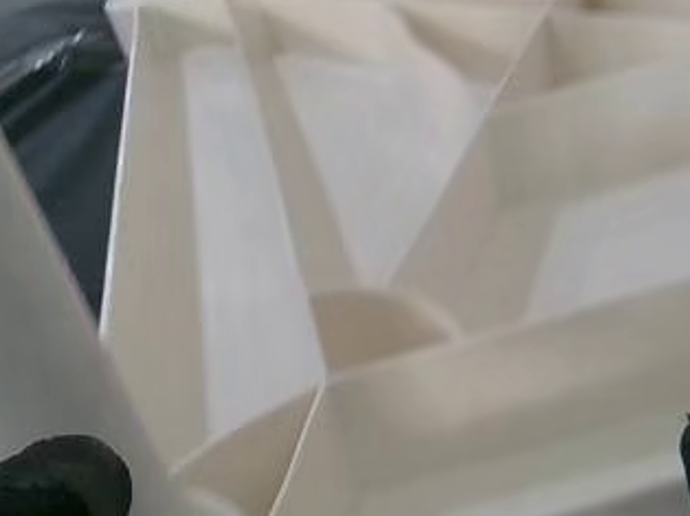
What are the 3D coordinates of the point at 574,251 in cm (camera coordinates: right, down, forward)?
(6.9, -0.2, 27.3)

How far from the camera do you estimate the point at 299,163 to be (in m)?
0.34

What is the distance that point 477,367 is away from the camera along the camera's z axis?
19.1 cm

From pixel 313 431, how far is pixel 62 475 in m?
0.10

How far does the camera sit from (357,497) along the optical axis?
0.648 ft

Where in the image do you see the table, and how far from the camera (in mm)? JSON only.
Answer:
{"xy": [517, 295], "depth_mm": 259}

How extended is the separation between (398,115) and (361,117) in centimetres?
1.6

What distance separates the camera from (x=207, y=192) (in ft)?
1.10

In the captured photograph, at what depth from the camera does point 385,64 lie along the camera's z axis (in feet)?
1.34

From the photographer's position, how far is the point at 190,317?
0.26 metres

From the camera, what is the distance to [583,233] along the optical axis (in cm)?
28.0

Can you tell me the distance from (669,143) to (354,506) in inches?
6.92

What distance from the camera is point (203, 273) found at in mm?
288

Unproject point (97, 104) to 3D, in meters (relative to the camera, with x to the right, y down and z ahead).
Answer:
(-0.128, -0.079, 0.474)
